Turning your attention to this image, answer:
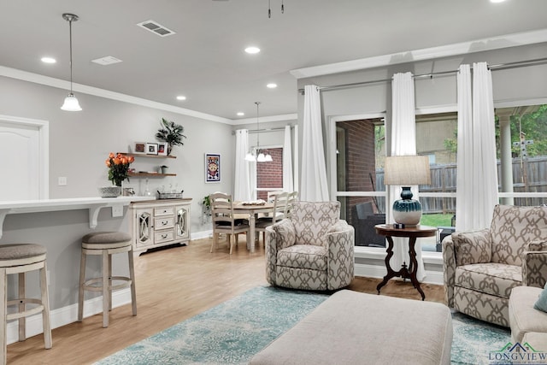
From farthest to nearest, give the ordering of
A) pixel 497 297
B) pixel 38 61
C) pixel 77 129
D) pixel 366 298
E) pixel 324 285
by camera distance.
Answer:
pixel 77 129
pixel 38 61
pixel 324 285
pixel 497 297
pixel 366 298

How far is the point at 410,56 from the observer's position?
14.3ft

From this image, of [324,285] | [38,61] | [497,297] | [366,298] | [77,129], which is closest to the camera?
[366,298]

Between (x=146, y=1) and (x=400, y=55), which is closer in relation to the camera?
(x=146, y=1)

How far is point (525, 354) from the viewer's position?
156cm

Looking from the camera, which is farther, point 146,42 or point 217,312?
point 146,42

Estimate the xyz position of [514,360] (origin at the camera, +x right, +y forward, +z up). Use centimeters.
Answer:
(100, 159, -74)

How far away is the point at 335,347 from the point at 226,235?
6512 millimetres

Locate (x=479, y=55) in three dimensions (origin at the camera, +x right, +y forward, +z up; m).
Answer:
(2.21, 4.12, 1.37)

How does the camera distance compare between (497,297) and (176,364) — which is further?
(497,297)

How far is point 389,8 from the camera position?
127 inches

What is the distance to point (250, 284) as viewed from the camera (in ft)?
14.0

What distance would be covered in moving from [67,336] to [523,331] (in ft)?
9.74

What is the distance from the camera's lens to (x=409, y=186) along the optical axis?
4066 millimetres

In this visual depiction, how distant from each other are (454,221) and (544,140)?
1224mm

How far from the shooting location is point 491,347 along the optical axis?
2557 millimetres

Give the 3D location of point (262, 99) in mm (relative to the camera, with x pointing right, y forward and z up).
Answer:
(-186, 6691, 1445)

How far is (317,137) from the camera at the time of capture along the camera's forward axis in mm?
4871

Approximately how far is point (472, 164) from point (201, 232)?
17.7ft

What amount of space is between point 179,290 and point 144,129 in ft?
11.7

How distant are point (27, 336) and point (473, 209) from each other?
4178 mm

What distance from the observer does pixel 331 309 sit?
2.07m

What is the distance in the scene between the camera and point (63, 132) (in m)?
5.39
